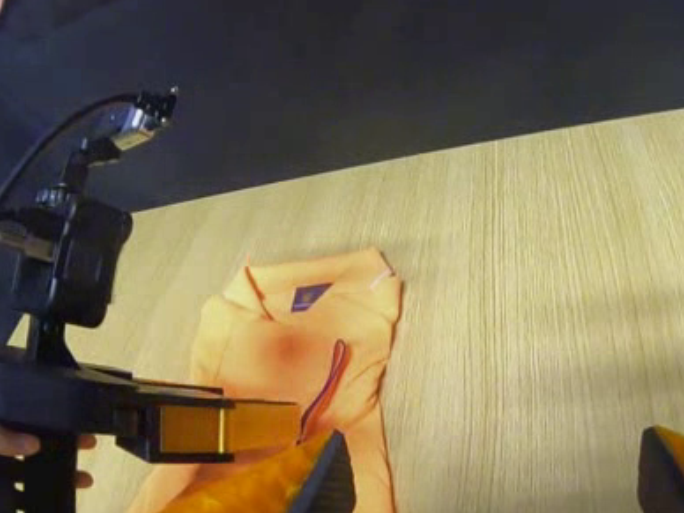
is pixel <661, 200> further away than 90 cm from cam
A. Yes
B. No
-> B.
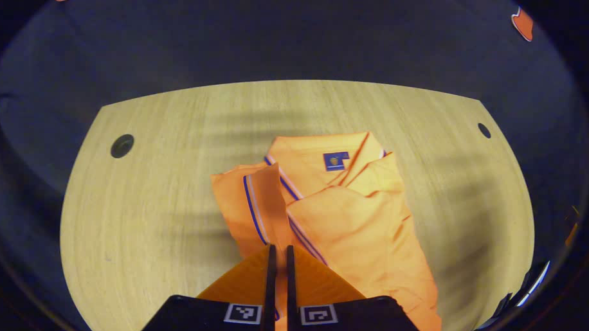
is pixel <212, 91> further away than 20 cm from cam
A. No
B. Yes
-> B.
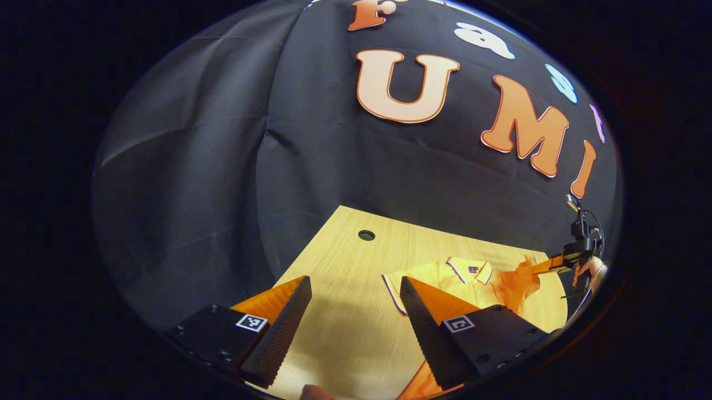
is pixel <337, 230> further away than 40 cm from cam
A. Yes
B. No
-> A.
